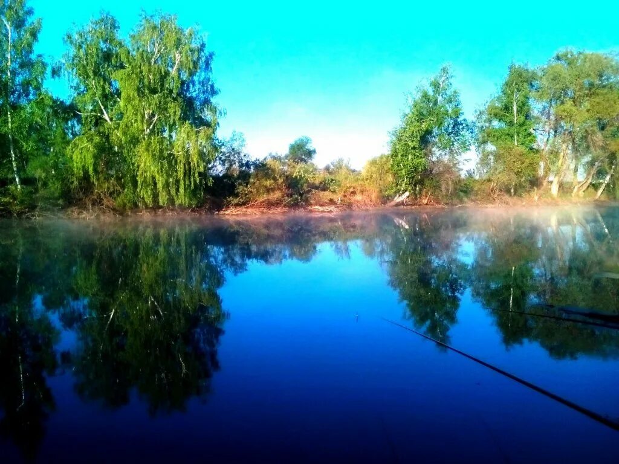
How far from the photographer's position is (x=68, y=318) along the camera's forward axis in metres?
6.64

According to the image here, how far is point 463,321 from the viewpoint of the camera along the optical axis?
6.34 m

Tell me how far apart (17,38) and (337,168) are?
848 inches

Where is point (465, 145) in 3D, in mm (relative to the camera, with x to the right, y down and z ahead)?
(12478, -6879, 37094)

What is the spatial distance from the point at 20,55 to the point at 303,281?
25.2 metres

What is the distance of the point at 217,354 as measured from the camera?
205 inches

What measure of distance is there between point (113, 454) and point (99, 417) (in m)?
0.64

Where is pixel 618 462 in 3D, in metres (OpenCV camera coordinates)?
(2.05, 1.53, 3.08)

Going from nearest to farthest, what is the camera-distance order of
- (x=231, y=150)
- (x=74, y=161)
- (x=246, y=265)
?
(x=246, y=265) → (x=74, y=161) → (x=231, y=150)

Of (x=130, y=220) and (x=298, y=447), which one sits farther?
(x=130, y=220)

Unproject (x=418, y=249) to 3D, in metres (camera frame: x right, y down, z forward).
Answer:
(3.11, 0.51, 13.23)

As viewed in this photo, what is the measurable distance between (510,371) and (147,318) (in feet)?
15.6

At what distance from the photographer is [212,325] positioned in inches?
249

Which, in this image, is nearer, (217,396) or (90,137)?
(217,396)

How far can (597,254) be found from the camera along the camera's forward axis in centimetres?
1188

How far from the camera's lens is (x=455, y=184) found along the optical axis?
35.7m

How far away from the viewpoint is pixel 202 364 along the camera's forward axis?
4.87 metres

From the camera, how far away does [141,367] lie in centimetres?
482

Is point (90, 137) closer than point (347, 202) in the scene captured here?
Yes

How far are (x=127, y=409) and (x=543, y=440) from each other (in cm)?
326

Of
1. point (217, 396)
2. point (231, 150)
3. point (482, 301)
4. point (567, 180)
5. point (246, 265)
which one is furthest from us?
point (567, 180)

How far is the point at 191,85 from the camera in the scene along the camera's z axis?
27.8 m

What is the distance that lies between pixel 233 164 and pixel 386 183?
36.9 ft
